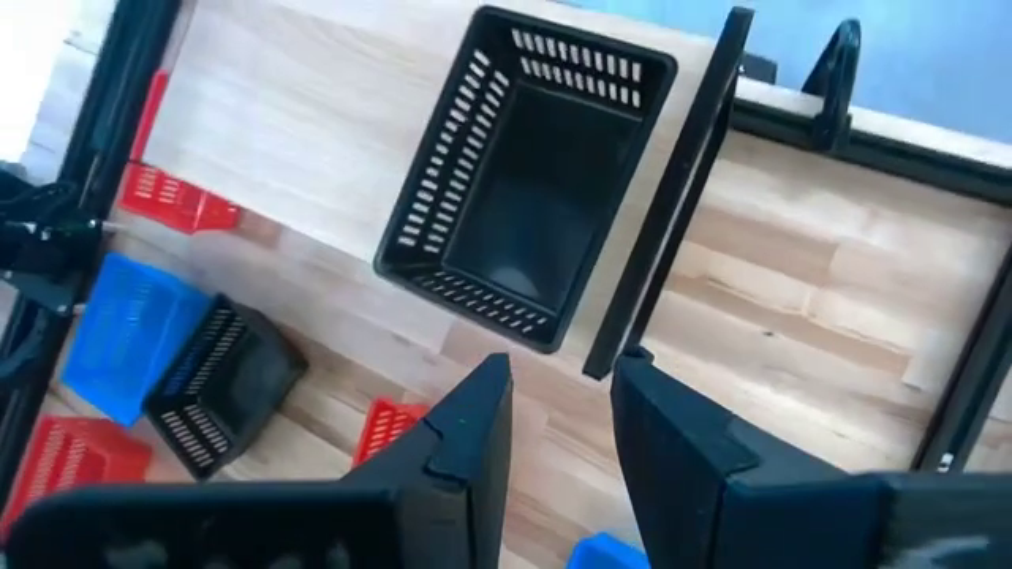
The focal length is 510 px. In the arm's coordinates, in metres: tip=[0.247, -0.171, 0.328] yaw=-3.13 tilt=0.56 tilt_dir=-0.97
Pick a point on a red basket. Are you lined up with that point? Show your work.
Red basket: at (391, 418)
Spot straight below the gripper: (660, 347)
Offset right in the image: about -0.228 m
Offset up in the image: about -0.065 m
Image right, in the arm's axes = (cos(yaw), sin(yaw)) = (cos(-3.13), sin(-3.13)) = (-1.000, -0.012)
Image up, in the arm's axes = (-sin(yaw), cos(yaw)) = (0.012, -1.000)
Move = offset right * image right + offset up * image up = -0.228 * (-1.000, -0.012) + (-0.065) * (0.012, -1.000) = (0.227, 0.068) m
New position = tip + move = (0.247, -0.171) + (0.227, 0.068) = (0.474, -0.103) m
Distance to move = sqrt(0.227^2 + 0.068^2) = 0.237 m
Lined up (within 0.02 m)? 0.237 >= 0.02, so no
